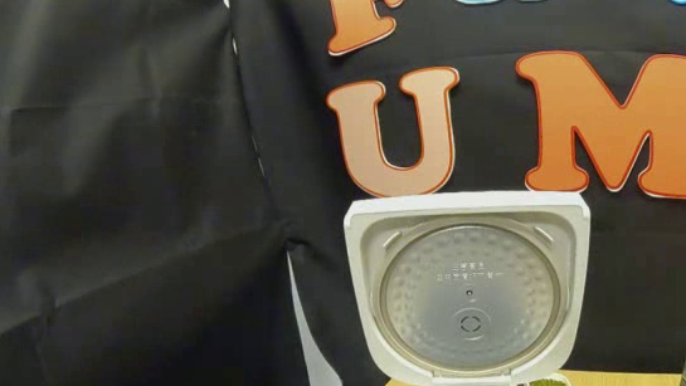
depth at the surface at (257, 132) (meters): 1.09
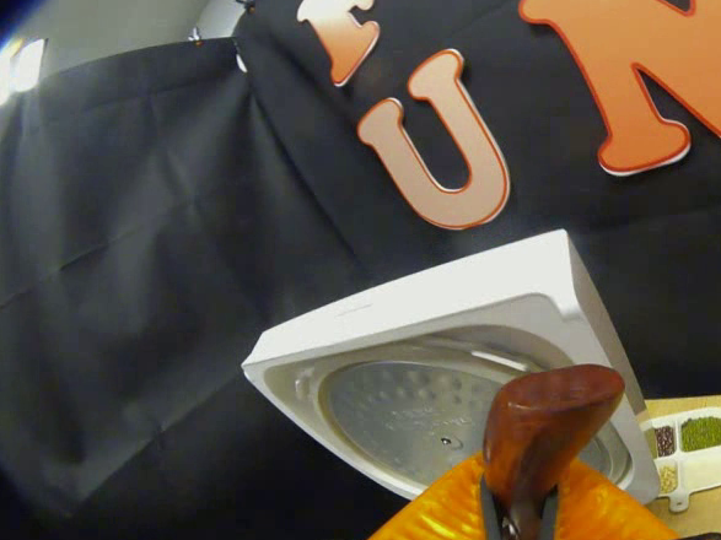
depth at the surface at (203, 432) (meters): 0.73
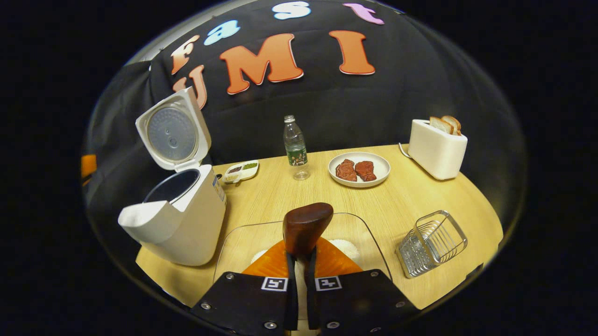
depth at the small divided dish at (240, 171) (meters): 0.62
